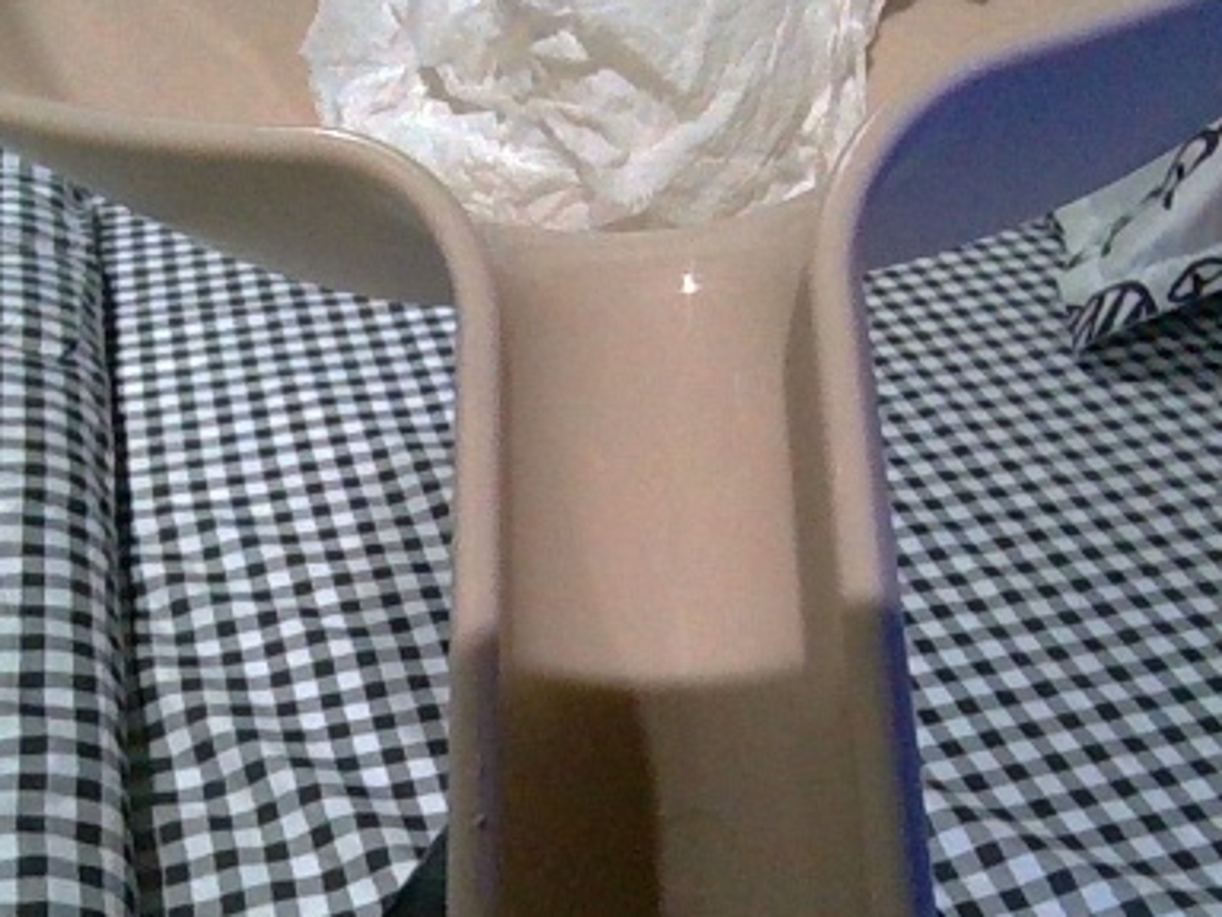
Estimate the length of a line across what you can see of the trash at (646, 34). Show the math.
Real span: about 7.6 cm
Edge pixels: (310, 80), (887, 2)
Span in pixels = sqrt((887 - 310)^2 + (80 - 2)^2) = 582 px
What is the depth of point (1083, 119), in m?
0.10
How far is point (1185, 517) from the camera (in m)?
0.72
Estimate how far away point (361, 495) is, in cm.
73.1
